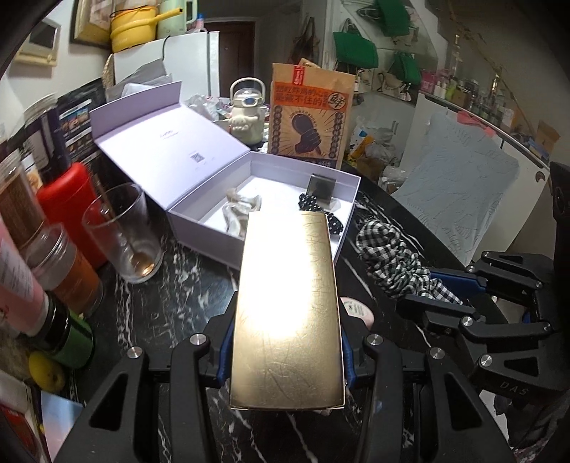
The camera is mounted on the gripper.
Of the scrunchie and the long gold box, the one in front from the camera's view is the long gold box.
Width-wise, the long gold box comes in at four centimetres.
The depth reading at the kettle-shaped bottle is forty-nine centimetres.
